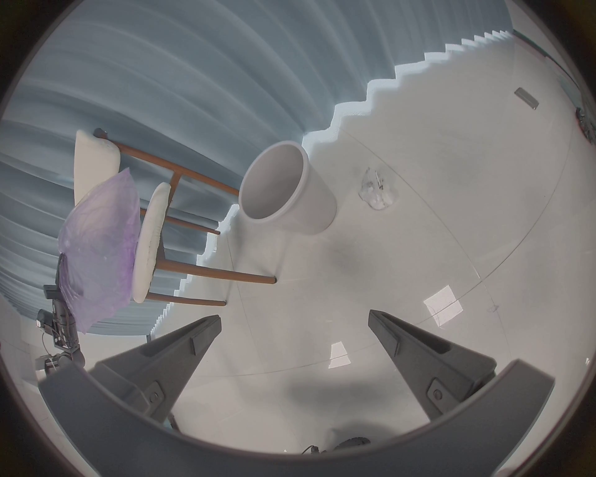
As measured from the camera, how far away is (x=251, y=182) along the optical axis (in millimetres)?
464

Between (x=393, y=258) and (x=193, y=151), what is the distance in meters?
0.755

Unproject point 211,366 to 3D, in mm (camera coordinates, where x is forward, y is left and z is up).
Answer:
(756, 536, -788)

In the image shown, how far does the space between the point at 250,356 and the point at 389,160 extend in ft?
3.113

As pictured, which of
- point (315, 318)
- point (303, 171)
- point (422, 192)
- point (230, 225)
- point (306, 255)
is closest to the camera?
point (303, 171)

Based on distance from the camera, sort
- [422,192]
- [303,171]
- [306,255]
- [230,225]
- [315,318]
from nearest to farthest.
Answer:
1. [303,171]
2. [422,192]
3. [315,318]
4. [306,255]
5. [230,225]

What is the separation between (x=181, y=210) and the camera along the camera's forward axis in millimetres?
703

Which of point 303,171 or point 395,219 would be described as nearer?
point 303,171

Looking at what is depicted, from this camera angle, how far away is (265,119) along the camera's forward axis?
47.0 cm

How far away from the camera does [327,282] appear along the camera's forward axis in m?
0.493

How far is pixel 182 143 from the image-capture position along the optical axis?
1.368ft

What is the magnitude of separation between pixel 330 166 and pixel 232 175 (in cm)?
42.4

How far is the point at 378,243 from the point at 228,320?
0.775m

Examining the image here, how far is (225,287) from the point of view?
2.589ft

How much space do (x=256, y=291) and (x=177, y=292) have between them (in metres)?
1.134

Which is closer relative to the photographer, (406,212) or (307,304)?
(406,212)

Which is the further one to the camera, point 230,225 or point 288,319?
point 230,225

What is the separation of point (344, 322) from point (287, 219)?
0.339 meters

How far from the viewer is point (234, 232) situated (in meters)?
0.846

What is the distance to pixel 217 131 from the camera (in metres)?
0.492

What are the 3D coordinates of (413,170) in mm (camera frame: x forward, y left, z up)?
(404, -352, 208)

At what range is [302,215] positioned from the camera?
1.283ft

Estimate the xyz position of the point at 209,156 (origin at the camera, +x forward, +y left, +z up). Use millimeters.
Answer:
(506, 327, 300)
